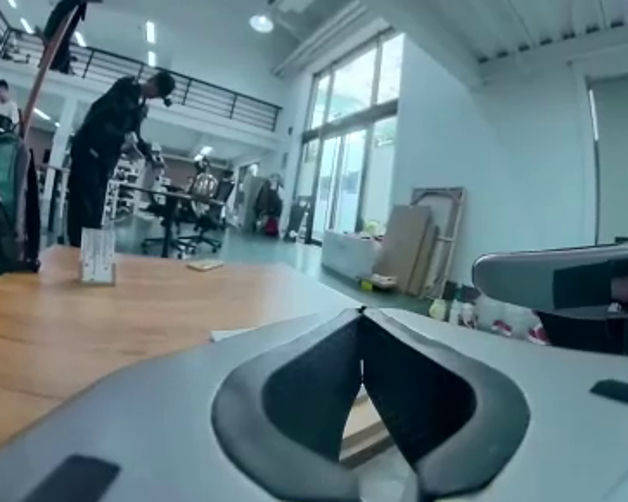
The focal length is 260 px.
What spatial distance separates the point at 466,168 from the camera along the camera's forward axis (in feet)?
7.863

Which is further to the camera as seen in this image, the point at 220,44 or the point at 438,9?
the point at 220,44

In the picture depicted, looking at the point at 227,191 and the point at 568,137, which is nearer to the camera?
the point at 568,137

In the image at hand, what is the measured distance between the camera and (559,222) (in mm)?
1696

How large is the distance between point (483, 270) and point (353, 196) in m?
4.293

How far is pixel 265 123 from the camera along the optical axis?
19.924 ft

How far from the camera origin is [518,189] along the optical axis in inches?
77.78

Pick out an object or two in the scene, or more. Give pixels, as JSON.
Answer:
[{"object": "tabletop", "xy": [35, 341]}]

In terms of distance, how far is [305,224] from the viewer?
5232 mm

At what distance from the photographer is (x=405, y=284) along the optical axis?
2.720 meters

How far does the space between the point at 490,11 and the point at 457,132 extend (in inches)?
53.37

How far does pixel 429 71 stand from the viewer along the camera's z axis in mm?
2667

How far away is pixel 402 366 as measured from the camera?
8.8 centimetres

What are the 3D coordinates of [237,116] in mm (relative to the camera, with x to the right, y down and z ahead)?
(-1936, -3122, 5718)

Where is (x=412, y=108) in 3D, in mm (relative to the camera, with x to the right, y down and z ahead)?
(1292, -1857, 2937)

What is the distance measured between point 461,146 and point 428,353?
9.992ft

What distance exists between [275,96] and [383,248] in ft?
16.939

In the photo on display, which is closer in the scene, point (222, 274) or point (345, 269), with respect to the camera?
point (222, 274)
